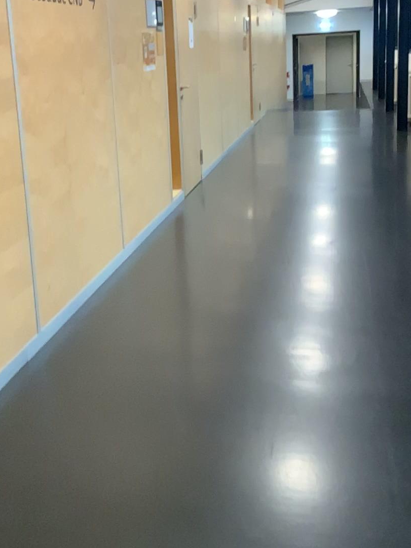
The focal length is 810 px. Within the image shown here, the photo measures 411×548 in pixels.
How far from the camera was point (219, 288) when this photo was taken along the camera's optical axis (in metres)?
4.88

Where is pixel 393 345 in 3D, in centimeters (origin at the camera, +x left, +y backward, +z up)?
(-88, -385, -33)

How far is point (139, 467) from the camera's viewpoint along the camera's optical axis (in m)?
2.86

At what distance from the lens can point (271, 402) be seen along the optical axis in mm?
3321

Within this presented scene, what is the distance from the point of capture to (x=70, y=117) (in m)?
4.33

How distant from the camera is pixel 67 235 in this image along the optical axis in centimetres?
438

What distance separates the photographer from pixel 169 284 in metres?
5.00

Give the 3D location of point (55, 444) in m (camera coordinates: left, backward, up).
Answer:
(0.56, -3.04, -0.63)

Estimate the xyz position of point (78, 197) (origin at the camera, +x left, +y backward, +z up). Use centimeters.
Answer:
(72, -453, 43)

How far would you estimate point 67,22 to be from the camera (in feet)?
14.0

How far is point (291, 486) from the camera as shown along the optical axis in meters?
2.70

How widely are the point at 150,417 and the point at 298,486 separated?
2.50 ft

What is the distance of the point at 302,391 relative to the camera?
341 cm
